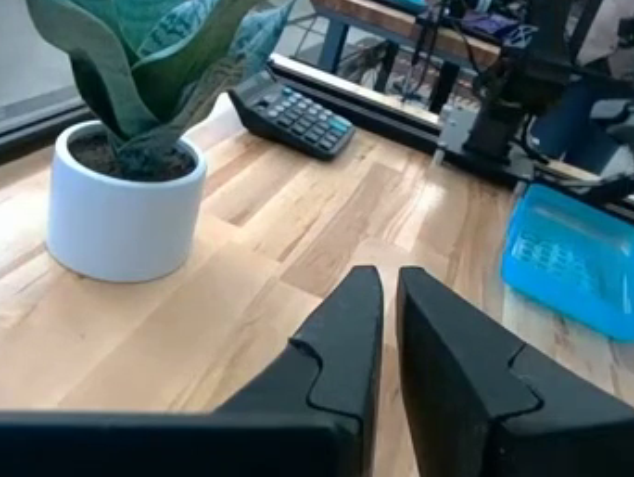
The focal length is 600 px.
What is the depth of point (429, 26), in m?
1.767
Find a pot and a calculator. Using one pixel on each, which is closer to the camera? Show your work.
Pot: pixel (119, 221), depth ≈ 37.3 cm
Calculator: pixel (288, 119), depth ≈ 68.8 cm
Compare the depths: 37.3 < 68.8
Closer: pot
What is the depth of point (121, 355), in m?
0.342
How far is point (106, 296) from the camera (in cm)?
38.0
